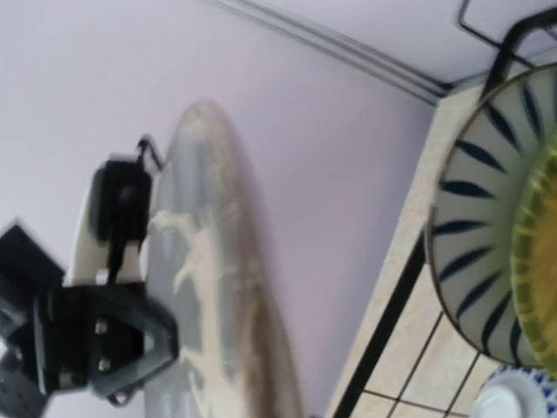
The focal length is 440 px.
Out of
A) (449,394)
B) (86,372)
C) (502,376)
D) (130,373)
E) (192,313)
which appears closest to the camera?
(192,313)

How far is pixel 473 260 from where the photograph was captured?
264mm

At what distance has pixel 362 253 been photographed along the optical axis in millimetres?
741

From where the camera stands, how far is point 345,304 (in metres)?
0.74

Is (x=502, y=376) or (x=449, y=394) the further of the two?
(x=449, y=394)

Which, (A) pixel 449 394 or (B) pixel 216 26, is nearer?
(A) pixel 449 394

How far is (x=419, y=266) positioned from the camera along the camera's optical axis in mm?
325

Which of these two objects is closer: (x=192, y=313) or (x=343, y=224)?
(x=192, y=313)

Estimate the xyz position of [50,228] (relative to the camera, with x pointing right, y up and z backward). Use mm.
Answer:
(-344, -29, -639)

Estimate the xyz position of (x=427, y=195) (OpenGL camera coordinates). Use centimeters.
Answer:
(23.1, 2.1, -64.9)

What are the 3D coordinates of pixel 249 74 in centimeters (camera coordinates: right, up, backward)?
(-4.0, 21.7, -69.7)

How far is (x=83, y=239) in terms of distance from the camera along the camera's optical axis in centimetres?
27.0

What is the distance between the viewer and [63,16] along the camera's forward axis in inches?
25.06

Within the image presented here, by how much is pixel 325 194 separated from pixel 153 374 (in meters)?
0.55

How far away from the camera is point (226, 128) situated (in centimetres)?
69.2

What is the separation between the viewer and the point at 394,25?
60.8cm

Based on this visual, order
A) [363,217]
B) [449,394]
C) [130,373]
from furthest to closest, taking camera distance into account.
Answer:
[363,217] → [449,394] → [130,373]

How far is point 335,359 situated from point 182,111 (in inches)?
18.93

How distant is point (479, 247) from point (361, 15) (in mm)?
467

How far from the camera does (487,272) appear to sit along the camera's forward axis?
0.27 metres

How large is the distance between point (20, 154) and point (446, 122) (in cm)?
66.9

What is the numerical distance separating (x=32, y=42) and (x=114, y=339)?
1.948 ft

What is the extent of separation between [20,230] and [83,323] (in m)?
0.12
